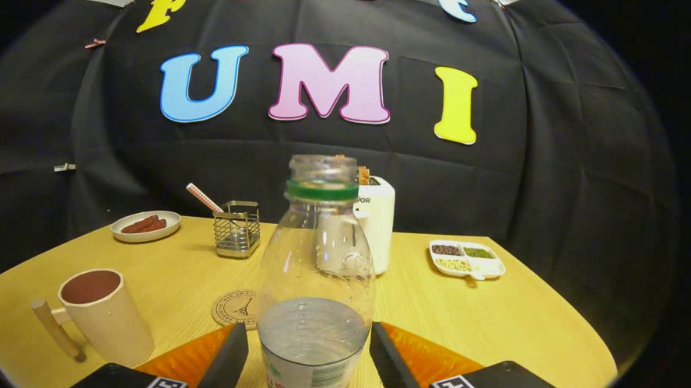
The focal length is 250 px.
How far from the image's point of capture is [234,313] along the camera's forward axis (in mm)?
246

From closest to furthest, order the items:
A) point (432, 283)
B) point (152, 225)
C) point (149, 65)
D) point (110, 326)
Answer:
point (110, 326)
point (432, 283)
point (152, 225)
point (149, 65)

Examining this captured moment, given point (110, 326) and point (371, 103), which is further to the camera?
point (371, 103)

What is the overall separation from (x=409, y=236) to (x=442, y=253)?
138mm

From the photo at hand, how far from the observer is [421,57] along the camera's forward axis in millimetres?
654

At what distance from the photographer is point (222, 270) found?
35.7 centimetres

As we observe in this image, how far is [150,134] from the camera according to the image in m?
0.665

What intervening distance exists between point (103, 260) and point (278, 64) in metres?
0.739

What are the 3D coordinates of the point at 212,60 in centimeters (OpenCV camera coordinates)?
(-40.0, -51.6, 63.2)

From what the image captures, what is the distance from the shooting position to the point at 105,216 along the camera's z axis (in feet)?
2.220

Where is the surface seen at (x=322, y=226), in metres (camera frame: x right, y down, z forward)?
(-0.010, 0.016, 0.107)

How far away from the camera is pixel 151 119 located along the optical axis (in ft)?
2.148

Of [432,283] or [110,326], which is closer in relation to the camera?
[110,326]

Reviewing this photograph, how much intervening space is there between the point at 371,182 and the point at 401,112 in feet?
1.187

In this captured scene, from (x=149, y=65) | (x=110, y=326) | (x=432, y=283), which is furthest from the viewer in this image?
(x=149, y=65)

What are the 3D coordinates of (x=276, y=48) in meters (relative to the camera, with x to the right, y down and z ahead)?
(-0.185, -0.517, 0.636)

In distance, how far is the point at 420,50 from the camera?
2.132ft

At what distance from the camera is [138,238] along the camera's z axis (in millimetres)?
437

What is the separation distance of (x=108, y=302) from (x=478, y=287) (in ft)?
1.624

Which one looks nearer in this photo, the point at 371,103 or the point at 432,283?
the point at 432,283

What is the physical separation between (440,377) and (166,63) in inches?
41.91

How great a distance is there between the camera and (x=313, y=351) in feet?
0.319

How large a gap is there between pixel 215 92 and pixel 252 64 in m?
0.148
